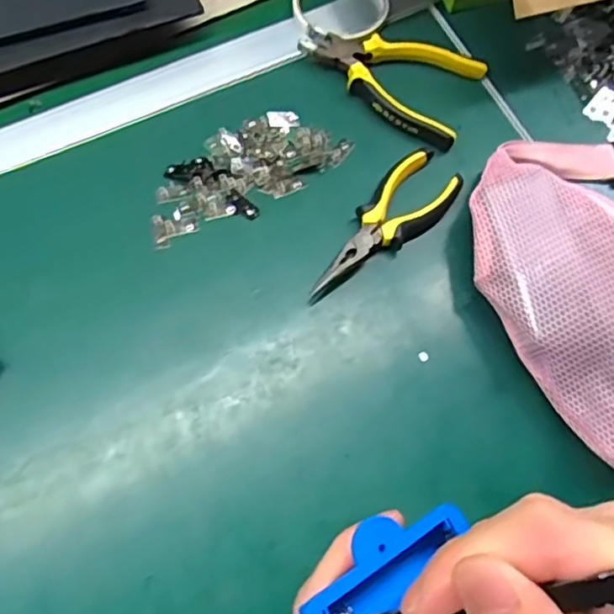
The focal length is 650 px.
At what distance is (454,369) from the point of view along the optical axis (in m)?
0.486

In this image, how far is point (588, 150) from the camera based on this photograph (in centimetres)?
53.8

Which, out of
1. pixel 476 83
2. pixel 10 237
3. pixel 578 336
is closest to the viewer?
pixel 578 336

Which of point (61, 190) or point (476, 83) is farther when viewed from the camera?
point (476, 83)

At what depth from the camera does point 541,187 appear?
0.478 m

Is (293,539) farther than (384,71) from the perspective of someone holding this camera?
No

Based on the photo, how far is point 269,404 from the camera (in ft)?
1.542

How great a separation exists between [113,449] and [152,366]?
0.065m

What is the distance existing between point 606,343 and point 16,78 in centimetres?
49.9

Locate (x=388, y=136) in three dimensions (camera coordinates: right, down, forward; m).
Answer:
(0.068, -0.143, 0.543)

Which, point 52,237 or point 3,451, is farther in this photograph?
point 52,237

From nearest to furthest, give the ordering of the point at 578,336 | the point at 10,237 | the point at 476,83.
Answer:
1. the point at 578,336
2. the point at 10,237
3. the point at 476,83

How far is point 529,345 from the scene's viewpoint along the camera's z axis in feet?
1.508

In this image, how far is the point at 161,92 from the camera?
55.1cm

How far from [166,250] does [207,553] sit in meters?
0.227

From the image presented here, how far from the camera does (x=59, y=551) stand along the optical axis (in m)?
0.432

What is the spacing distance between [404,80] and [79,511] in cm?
43.5

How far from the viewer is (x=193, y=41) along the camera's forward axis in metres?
0.562

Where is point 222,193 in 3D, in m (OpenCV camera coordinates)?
(-0.068, -0.091, 0.521)

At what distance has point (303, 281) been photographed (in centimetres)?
51.2

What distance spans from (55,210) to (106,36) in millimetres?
157

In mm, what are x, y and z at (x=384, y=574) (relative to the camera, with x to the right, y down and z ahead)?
(24, 84, 202)

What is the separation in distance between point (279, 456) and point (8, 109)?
1.197 feet
